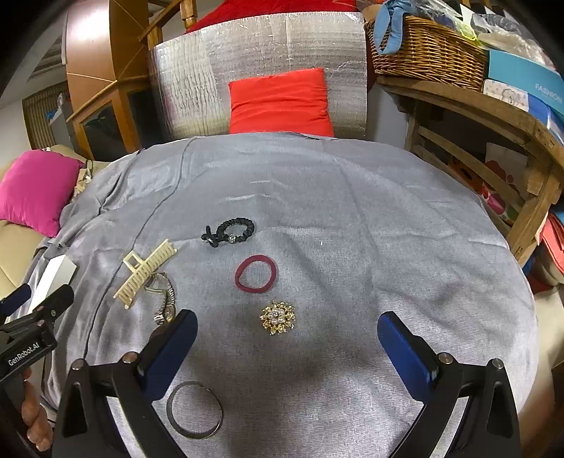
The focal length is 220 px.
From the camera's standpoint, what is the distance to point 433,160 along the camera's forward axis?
29.98 inches

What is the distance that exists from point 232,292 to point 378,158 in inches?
19.31

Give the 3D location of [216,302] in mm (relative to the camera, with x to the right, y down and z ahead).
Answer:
(-82, 64, 243)

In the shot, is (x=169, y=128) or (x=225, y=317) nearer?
(x=225, y=317)

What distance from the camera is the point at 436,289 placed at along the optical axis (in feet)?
0.712

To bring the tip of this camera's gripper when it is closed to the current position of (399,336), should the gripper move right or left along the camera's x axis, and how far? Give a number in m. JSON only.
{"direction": "right", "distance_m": 0.050}

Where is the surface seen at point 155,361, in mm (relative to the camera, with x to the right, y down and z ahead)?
(-50, 43, 64)

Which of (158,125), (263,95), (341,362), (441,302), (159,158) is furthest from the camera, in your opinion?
(158,125)

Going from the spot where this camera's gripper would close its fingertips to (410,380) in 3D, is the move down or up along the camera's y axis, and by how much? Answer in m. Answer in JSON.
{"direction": "down", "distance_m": 0.018}

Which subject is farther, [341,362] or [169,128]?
[169,128]

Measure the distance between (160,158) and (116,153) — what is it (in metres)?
0.529

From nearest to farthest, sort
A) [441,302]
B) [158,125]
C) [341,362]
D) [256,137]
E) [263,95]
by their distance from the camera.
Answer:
[341,362], [441,302], [256,137], [263,95], [158,125]

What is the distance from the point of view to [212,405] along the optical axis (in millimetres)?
156

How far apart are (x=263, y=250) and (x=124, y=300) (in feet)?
0.728

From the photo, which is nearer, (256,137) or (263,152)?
(263,152)

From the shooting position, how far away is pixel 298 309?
0.737ft

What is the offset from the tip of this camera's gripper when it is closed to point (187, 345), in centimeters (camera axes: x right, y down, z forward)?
(-5.0, 1.2, -3.7)

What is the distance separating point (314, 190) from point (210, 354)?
1.076 ft

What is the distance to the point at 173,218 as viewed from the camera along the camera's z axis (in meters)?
0.400

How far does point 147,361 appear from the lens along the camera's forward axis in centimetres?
6.1

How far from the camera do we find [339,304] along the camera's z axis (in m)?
0.224

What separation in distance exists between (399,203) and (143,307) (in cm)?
44.3

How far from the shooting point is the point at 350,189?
39.1 cm

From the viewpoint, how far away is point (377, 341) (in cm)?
18.4

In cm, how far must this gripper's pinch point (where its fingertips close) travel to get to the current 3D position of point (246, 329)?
10.8

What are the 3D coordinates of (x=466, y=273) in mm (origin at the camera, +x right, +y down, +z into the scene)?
(251, 35, 221)

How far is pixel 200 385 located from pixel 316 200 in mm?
328
